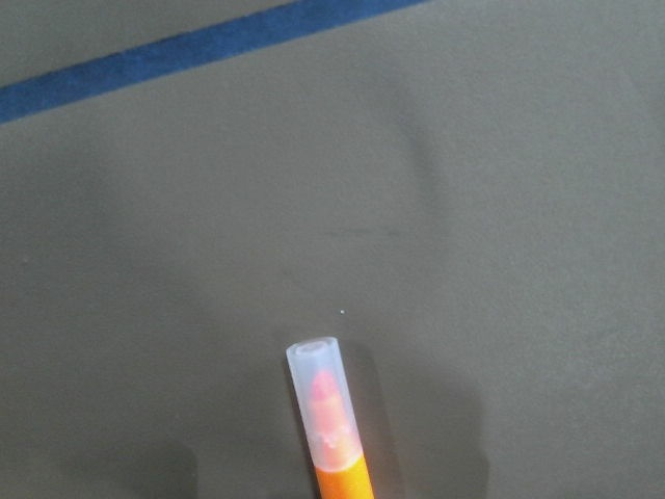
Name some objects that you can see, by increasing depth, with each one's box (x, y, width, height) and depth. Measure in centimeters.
- blue tape strip: [0, 0, 426, 124], 14.0 cm
- orange highlighter pen: [287, 337, 87, 162], 14.2 cm

